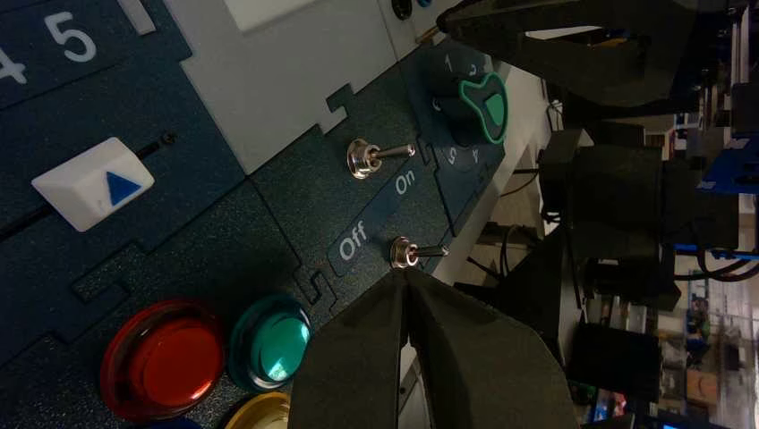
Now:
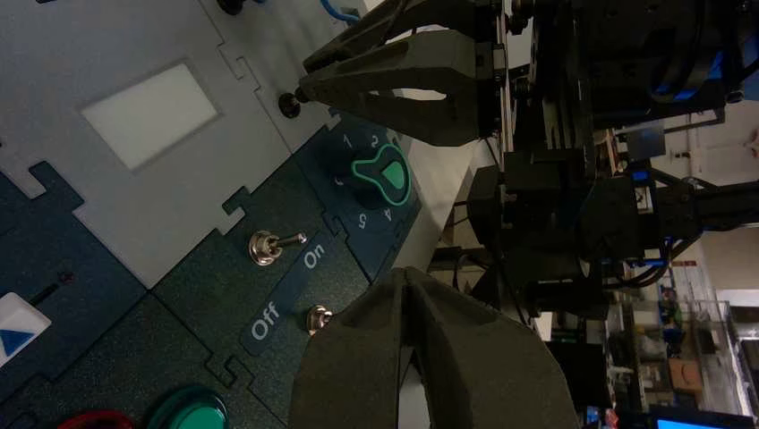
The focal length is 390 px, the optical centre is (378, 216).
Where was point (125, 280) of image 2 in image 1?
[226, 158]
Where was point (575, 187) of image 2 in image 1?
moved
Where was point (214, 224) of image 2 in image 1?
[316, 119]
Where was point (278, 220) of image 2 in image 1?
[376, 133]
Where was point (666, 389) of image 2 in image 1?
[678, 397]
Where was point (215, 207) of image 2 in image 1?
[320, 100]
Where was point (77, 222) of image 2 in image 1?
[184, 78]
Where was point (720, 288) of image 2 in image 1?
[757, 306]
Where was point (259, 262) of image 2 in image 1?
[355, 173]
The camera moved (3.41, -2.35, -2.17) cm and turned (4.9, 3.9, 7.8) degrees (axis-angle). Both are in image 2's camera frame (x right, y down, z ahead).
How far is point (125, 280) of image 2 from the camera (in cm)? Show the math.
Same point in image 1: (226, 158)
Lens distortion: small
Corrected for the turn = (226, 158) rotated by (-4.9, -3.9, -7.8) degrees = (191, 214)
Parallax in x = 191 - 125 = 66 px
Pixels from centre = 191 - 378 = -187 px
Depth = (focal length * move right - pixels from centre * move ahead) / parallax = (390 * 3.41 - (-187) * (-2.17)) / 66 = (1329.9 - 405.79) / 66 = 924.11 / 66 = 14.0 cm
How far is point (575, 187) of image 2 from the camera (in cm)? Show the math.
Same point in image 1: it moved, so can't triangulate
Depth ≈ 11.8 cm
